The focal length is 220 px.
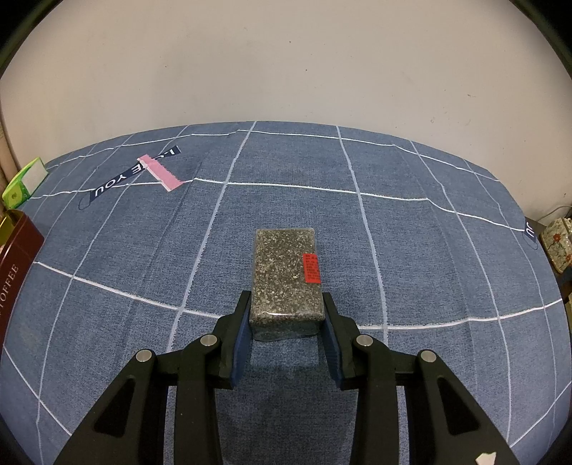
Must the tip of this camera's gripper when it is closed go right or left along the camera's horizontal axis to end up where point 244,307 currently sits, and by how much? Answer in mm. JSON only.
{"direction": "left", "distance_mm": 20}

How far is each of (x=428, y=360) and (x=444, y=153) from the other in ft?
1.232

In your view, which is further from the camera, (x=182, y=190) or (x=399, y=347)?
(x=182, y=190)

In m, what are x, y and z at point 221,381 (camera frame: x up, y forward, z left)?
(-0.048, 0.063, 0.022)

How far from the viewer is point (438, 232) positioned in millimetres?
170

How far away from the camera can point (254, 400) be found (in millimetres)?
92

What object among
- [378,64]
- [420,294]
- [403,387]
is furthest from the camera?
[378,64]

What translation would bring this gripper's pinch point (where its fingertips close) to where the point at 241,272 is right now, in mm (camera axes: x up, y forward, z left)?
(17, 13, 30)

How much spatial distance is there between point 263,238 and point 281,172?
10.9 cm

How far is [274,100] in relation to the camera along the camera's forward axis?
0.929ft

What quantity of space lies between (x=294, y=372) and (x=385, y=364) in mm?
56

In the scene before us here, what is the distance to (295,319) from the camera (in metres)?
0.099

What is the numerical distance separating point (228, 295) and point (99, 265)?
12.3 centimetres

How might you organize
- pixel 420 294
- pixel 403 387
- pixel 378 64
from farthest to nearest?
1. pixel 378 64
2. pixel 420 294
3. pixel 403 387

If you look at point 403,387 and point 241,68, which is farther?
point 241,68

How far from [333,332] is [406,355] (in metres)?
0.033

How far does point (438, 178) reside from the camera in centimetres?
23.1

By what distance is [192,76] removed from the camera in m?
0.252

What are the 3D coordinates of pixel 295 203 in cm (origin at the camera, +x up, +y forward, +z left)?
(3.3, 18.5, -0.9)

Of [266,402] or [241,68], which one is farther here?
[241,68]

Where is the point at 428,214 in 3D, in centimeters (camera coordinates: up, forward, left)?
(2.8, 18.4, -14.1)

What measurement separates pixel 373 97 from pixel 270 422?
1.253ft

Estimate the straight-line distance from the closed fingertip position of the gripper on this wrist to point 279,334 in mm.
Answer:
24

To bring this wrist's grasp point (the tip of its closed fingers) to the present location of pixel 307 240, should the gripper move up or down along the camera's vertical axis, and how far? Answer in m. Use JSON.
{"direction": "up", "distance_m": 0.038}

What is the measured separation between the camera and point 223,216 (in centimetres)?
17.3

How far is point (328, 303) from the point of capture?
0.349 feet

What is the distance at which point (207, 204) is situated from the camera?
0.596 feet
